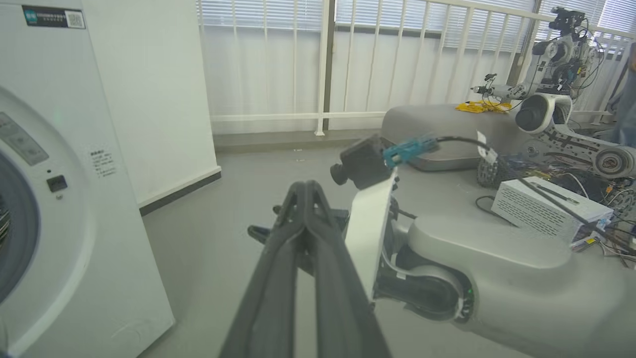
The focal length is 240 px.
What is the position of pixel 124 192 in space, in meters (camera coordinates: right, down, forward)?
(-0.348, 0.037, 0.439)

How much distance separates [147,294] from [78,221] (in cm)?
23.9

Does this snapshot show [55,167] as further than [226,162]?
No

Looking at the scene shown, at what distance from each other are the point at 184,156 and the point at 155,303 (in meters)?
0.779

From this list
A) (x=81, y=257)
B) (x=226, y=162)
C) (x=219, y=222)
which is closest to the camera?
(x=81, y=257)

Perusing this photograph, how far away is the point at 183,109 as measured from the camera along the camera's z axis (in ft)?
3.710

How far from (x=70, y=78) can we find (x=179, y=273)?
643 millimetres

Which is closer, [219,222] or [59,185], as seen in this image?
[59,185]

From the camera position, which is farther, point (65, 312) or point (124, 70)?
point (124, 70)

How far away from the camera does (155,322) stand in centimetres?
58.5

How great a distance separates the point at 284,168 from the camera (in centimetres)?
148.5

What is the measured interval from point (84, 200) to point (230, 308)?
462 mm

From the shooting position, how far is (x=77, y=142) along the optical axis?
14.29 inches

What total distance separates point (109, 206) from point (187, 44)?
92.0 centimetres

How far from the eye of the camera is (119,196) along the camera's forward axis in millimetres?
434

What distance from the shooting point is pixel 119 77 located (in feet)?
2.885

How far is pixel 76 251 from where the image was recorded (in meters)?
0.407

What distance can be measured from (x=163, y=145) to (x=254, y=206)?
486 millimetres

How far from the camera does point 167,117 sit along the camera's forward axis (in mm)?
1073

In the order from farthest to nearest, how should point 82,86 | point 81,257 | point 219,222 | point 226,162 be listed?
point 226,162, point 219,222, point 81,257, point 82,86

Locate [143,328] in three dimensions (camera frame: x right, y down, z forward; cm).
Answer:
(-40.5, 36.7, 55.7)

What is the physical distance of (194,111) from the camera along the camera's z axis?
1.182 metres

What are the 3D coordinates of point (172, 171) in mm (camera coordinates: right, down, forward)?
(-676, -3, 1151)
